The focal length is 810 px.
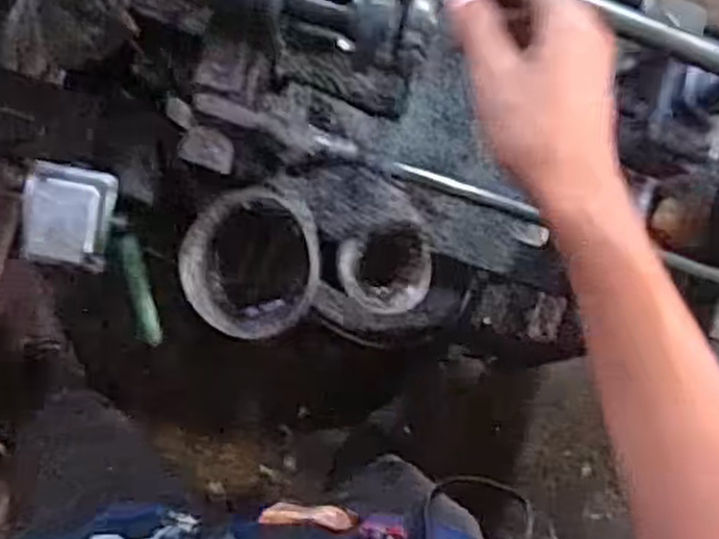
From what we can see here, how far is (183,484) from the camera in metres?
1.368

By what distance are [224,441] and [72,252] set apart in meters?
0.735

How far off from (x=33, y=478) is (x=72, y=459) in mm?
62

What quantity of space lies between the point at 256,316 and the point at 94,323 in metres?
0.684

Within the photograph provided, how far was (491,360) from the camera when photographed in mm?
1376

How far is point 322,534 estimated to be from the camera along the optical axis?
546 millimetres

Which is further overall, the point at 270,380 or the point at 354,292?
the point at 270,380

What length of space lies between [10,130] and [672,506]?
992mm

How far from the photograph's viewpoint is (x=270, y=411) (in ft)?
4.560

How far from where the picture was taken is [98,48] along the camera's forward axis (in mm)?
711

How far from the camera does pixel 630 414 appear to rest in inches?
14.80

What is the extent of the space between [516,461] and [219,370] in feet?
1.718

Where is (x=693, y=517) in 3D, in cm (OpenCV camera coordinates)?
(15.0, 11.2, 36.1)

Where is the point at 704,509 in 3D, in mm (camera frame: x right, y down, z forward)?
(154, 107, 357)

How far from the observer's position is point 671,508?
1.207ft

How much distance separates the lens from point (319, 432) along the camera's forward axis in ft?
4.587

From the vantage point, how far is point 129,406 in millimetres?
1345

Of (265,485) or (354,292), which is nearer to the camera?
(354,292)

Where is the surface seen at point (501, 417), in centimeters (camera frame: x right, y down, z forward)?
(24.0, 25.1, 136.8)

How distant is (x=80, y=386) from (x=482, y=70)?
1106 mm
